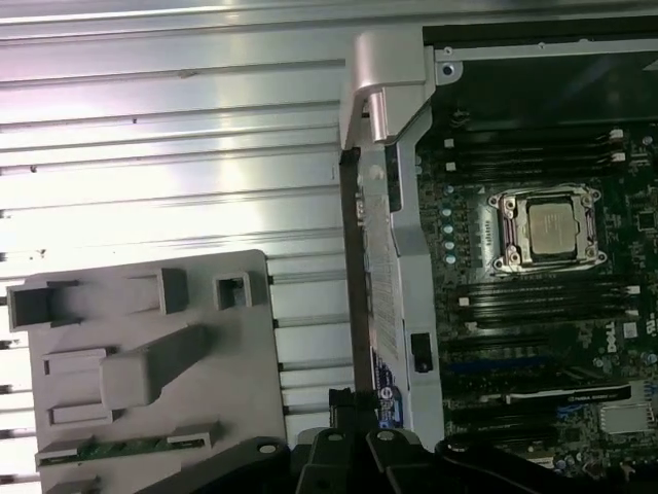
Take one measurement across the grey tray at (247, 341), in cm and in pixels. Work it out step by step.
Actual size ~ 21.8 cm
Edges: (33, 390), (277, 361)
Apparent size = sqrt((277 - 33)**2 + (390 - 361)**2) = 246 px
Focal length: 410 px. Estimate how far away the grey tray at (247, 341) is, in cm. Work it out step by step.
Depth = focal length * actual size / apparent size = 410 * 21.8 / 246 = 36.3 cm
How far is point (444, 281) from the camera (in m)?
0.36
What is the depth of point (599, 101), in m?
0.31
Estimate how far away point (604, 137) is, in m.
0.35
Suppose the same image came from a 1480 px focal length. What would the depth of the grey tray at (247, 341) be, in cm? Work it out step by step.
Depth = focal length * actual size / apparent size = 1480 * 21.8 / 246 = 131.2 cm
